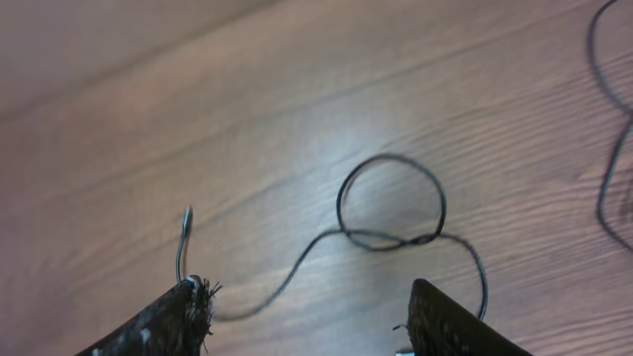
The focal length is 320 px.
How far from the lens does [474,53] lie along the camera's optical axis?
16.85 inches

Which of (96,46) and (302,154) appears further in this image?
(96,46)

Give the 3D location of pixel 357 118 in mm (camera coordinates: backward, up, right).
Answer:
(-442, 80, 60)

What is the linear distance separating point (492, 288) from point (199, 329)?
416 mm

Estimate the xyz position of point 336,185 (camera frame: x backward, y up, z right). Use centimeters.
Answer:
(-43.7, -1.3, 3.1)

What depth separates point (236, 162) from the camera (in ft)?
1.510

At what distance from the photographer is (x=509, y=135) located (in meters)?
0.412

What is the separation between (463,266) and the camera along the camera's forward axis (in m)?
0.405

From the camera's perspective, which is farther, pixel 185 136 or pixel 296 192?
pixel 185 136

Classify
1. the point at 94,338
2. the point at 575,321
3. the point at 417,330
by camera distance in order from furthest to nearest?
the point at 94,338
the point at 575,321
the point at 417,330

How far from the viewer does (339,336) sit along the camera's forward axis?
418 mm

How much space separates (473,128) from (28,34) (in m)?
0.712

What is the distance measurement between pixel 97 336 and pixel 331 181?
16.17 inches

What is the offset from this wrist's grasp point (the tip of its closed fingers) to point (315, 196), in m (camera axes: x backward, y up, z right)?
(-0.345, 0.007, 0.002)

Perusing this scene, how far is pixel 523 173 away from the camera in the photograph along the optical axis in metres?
0.405

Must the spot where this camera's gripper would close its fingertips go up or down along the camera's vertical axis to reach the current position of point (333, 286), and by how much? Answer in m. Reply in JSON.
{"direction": "down", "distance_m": 0.111}

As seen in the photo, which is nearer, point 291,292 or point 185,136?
point 291,292

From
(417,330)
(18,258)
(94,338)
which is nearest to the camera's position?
(417,330)

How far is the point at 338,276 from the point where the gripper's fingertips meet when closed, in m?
0.346

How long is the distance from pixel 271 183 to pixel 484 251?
0.955ft

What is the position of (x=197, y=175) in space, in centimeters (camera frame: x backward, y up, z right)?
(-46.7, 0.1, -16.9)

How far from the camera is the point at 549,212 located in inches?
15.62

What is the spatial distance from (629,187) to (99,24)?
2.561 ft

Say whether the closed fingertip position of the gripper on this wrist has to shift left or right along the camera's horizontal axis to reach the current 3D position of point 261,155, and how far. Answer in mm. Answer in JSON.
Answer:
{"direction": "left", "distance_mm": 74}

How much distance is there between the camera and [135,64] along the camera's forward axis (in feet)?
1.637

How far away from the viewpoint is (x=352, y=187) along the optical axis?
43.4 centimetres

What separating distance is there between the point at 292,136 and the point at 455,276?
28.2 cm
